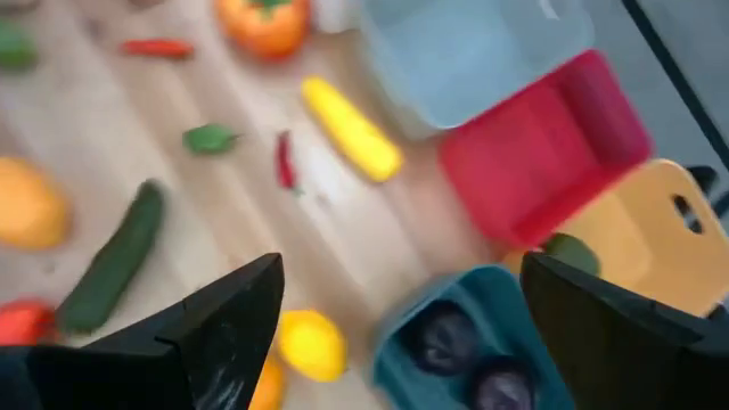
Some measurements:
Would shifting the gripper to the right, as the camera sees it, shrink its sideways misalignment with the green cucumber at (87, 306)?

no

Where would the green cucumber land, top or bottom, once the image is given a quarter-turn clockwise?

top

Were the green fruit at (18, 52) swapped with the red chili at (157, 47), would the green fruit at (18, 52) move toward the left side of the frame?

no

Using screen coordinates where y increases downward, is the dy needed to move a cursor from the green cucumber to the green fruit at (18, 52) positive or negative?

negative

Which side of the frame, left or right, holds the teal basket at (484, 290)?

right

